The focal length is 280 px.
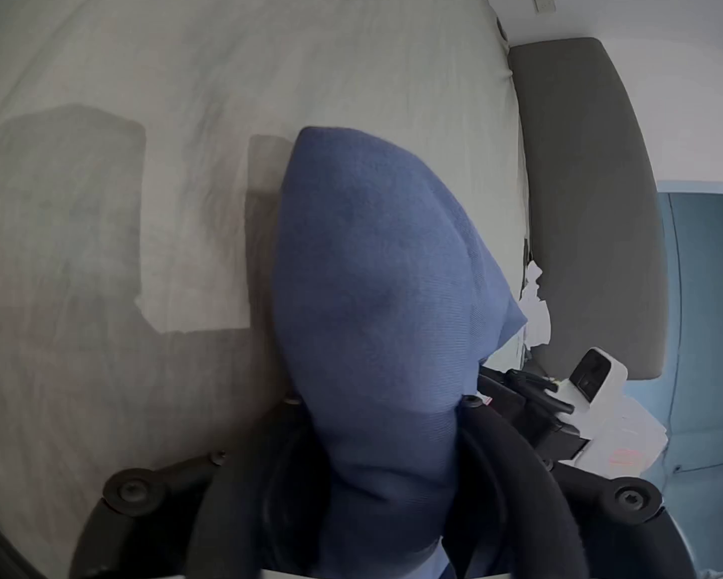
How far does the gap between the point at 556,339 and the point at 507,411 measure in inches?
29.98

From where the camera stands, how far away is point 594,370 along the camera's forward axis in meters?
0.18

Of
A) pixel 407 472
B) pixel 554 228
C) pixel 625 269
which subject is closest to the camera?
pixel 407 472

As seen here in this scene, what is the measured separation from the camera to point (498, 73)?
1.586 ft

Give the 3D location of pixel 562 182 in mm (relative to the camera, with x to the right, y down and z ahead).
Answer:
(692, -357, 770)

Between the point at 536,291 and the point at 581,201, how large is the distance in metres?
0.35

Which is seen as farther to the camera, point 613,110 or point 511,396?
point 613,110

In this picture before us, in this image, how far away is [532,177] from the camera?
0.84 m

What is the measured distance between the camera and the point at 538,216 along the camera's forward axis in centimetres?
82.1

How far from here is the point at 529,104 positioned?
33.66 inches

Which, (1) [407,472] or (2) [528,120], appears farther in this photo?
(2) [528,120]

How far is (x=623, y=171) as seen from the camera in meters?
0.63

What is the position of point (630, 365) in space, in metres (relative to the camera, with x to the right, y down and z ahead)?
(0.801, 0.262, 0.589)

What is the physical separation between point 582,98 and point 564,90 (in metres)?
0.08

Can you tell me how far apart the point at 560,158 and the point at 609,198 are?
23.3 cm

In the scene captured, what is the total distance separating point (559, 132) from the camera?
778 millimetres

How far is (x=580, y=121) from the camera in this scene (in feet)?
2.37

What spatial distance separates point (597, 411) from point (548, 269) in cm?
77.4

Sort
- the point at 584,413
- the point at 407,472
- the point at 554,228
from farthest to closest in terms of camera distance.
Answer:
the point at 554,228, the point at 584,413, the point at 407,472

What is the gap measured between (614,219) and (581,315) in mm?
339

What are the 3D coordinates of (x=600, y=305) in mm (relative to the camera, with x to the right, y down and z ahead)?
(730, 71, 672)

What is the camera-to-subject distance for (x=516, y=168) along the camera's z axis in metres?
0.56

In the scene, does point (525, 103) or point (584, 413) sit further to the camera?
point (525, 103)
